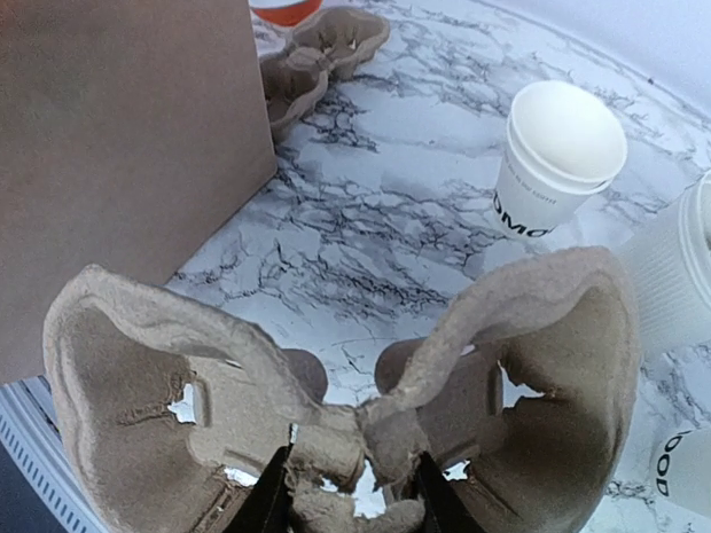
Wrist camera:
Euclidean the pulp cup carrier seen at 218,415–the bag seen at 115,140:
178mm
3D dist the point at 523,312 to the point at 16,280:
267mm
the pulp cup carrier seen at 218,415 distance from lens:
115mm
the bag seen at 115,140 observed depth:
197mm
